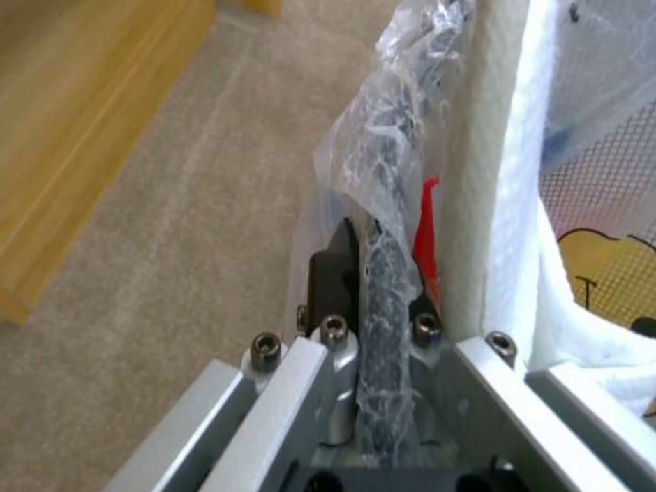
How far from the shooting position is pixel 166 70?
605mm

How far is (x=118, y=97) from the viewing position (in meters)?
0.503

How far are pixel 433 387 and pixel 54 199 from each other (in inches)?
20.18

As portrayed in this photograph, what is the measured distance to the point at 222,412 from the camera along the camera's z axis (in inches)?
3.10

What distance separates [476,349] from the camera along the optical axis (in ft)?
0.293

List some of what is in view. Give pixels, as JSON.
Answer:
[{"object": "red wrapper", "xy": [426, 232]}, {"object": "white slipper", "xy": [494, 203]}]

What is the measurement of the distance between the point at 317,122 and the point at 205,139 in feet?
0.713

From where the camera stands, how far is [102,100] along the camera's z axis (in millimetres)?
486

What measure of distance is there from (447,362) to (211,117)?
62.8cm

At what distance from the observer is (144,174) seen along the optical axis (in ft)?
1.820

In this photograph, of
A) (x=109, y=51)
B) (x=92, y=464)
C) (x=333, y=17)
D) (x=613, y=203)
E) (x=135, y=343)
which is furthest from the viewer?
(x=333, y=17)

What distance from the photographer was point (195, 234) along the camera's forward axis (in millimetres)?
528

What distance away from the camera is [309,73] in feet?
2.422

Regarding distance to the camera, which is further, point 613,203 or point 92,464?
point 92,464

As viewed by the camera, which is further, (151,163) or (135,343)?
(151,163)

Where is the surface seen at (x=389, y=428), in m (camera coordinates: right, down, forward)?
(0.018, 0.040, 0.098)

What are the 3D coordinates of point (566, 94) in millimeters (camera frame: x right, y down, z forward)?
(118, -56, 167)

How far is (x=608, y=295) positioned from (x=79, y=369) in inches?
21.39
